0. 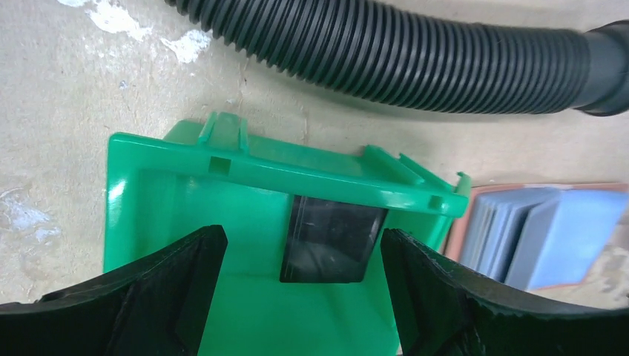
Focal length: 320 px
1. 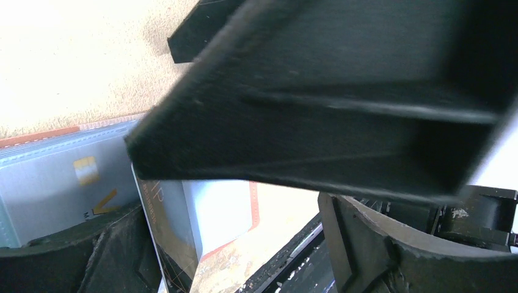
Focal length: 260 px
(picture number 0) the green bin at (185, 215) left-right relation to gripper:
left
